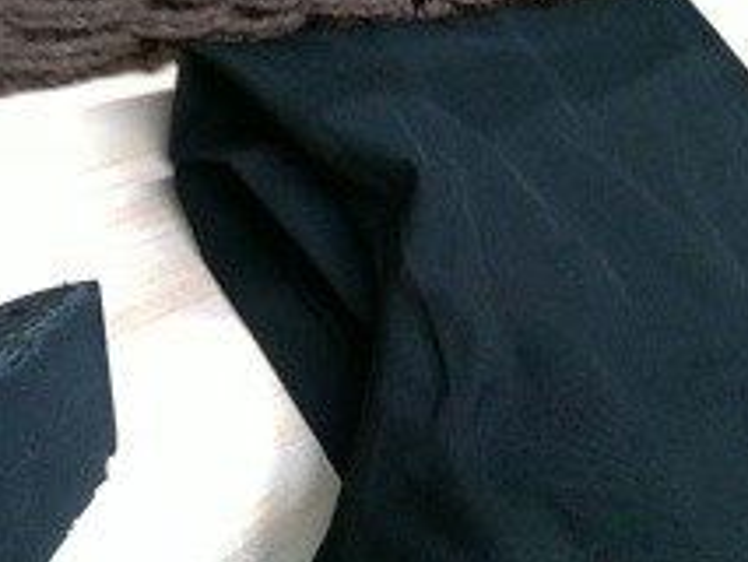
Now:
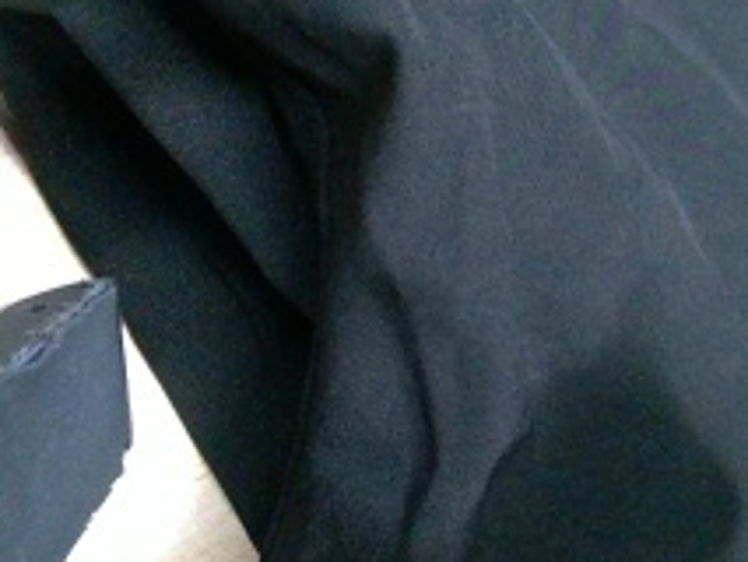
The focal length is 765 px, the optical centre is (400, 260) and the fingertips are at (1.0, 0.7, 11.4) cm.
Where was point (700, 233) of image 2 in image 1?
[624, 285]
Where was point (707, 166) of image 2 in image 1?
[635, 245]
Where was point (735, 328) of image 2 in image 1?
[653, 345]
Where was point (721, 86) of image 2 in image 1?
[640, 191]
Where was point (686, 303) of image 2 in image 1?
[614, 328]
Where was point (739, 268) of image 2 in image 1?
[655, 308]
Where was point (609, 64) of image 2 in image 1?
[561, 180]
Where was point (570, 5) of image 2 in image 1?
[525, 143]
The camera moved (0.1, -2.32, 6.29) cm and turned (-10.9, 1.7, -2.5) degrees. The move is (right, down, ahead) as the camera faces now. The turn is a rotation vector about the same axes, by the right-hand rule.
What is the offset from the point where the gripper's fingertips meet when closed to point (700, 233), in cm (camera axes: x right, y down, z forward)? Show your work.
In image 1: (624, 285)
Lens distortion: small
Without the rotation = (624, 285) rotated by (10.9, -1.7, 2.5) degrees = (604, 148)
Parallax in x = 604 - 700 = -96 px
Pixels from centre = 604 - 400 = 204 px
Depth = (focal length * move right - pixels from centre * move ahead) / parallax = (765 * 0.1 - 204 * 6.29) / (-96) = (76.5 - 1283.16) / (-96) = -1206.66 / (-96) = 12.6 cm
Right of the camera = (x - centre x) * depth / focal length = (700 - 400) * 12.6 / 765 = 4.9 cm
Down from the camera = (y - centre y) * depth / focal length = (233 - 260) * 12.6 / 765 = -0.4 cm
From the fingertips = (right, down, depth) - fingertips = (4.9, -0.4, 12.6) - (1.0, 0.7, 11.4) = (3.9, -1.1, 1.2) cm
If I closed now, would that point be between the fingertips? maybe
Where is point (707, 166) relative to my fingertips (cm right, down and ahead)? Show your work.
In image 1: (635, 245)
Lens distortion: small
Without the rotation = (635, 245) rotated by (10.9, -1.7, 2.5) degrees = (619, 108)
Parallax in x = 619 - 707 = -88 px
Pixels from centre = 619 - 400 = 219 px
Depth = (focal length * move right - pixels from centre * move ahead) / parallax = (765 * 0.1 - 219 * 6.29) / (-88) = (76.5 - 1377.51) / (-88) = -1301.01 / (-88) = 14.8 cm
Right of the camera = (x - centre x) * depth / focal length = (707 - 400) * 14.8 / 765 = 5.9 cm
Down from the camera = (y - centre y) * depth / focal length = (166 - 260) * 14.8 / 765 = -1.8 cm
From the fingertips = (right, down, depth) - fingertips = (5.9, -1.8, 14.8) - (1.0, 0.7, 11.4) = (4.9, -2.5, 3.4) cm
If I closed now, would that point be between the fingertips? no
